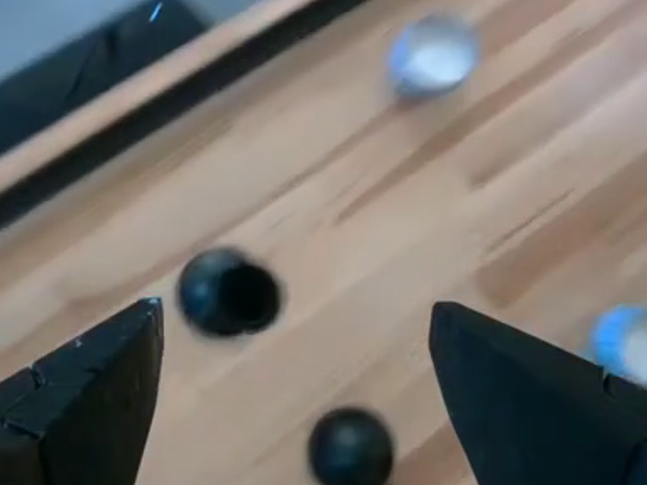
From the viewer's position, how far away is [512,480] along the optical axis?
84 millimetres

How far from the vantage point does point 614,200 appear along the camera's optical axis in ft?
1.689

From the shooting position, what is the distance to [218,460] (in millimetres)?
407

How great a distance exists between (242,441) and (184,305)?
0.374ft

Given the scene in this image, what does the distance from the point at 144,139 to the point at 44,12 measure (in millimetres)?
1068

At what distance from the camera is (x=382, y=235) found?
1.493 feet

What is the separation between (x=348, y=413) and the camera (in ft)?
1.406

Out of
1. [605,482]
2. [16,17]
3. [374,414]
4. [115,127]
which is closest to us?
[605,482]

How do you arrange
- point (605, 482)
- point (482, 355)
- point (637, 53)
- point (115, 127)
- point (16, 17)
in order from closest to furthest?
point (605, 482)
point (482, 355)
point (115, 127)
point (637, 53)
point (16, 17)

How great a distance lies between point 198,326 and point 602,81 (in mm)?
415

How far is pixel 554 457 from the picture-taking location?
7.5cm

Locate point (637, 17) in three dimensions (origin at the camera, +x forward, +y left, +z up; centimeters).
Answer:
(53.7, -28.3, 20.5)

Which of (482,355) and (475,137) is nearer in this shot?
(482,355)

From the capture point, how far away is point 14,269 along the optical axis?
0.377 m

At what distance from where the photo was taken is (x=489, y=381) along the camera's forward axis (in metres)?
0.089

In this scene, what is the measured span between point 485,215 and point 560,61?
0.519ft

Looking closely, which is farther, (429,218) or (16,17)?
(16,17)

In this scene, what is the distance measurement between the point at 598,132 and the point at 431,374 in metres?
0.262

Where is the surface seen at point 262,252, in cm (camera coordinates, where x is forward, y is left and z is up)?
(42.8, 4.9, -0.8)

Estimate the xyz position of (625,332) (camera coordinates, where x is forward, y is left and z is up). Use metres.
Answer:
(0.469, -0.238, -0.071)

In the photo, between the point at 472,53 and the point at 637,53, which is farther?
the point at 637,53

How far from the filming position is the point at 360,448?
0.418 meters

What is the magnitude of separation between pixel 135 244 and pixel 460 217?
266mm
